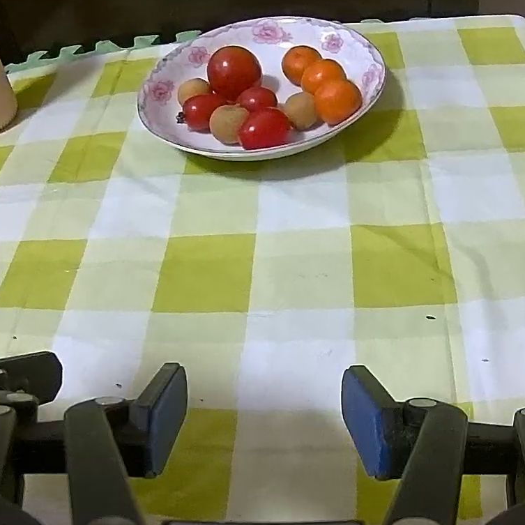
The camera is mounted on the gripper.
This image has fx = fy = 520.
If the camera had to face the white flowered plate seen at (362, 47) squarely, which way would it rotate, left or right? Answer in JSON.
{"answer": "right"}
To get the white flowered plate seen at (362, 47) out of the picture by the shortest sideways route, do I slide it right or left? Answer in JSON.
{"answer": "right"}
